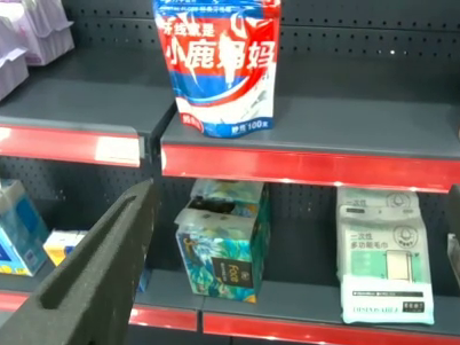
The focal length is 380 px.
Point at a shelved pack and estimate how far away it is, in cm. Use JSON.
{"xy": [220, 33], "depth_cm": 42.1}
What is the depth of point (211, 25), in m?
0.418
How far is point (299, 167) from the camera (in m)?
0.459
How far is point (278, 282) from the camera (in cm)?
76.6
